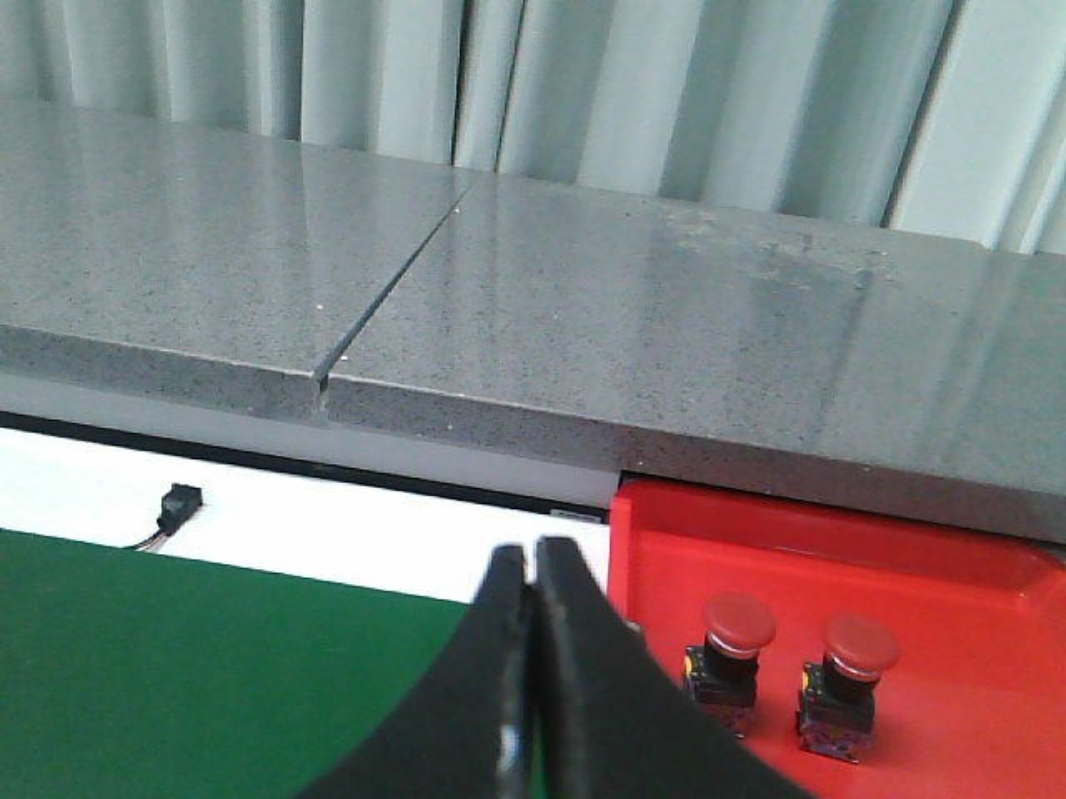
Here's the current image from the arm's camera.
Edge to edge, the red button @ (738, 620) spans 4cm.
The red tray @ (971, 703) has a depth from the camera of 51cm.
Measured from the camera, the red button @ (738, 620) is 44cm away.
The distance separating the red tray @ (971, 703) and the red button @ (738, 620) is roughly 19cm.
